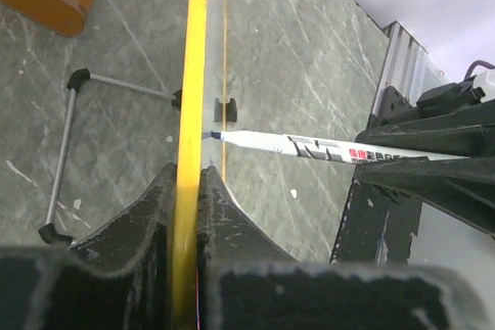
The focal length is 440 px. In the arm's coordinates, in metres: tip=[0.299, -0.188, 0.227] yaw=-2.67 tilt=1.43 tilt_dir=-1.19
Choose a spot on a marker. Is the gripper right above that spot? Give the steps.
Marker: pixel (333, 150)
Where the gripper would land: (35, 276)
Gap right in the picture ≈ 0.080 m
Gap up in the picture ≈ 0.033 m
Picture right, in the arm's axes = (cos(yaw), sin(yaw)) = (cos(-2.67), sin(-2.67)) = (-0.891, -0.454)
Picture up, in the arm's axes = (-sin(yaw), cos(yaw)) = (0.454, -0.891)
Move = gap right · picture right + gap up · picture up = 0.080 · (-0.891, -0.454) + 0.033 · (0.454, -0.891) = (-0.056, -0.066) m
Goal = tip + move = (0.299, -0.188) + (-0.056, -0.066) = (0.243, -0.254) m
Length of the move = √((-0.056)² + (-0.066)²) = 0.087 m
Lined up (within 0.02 m)? 0.087 ≥ 0.02, so no
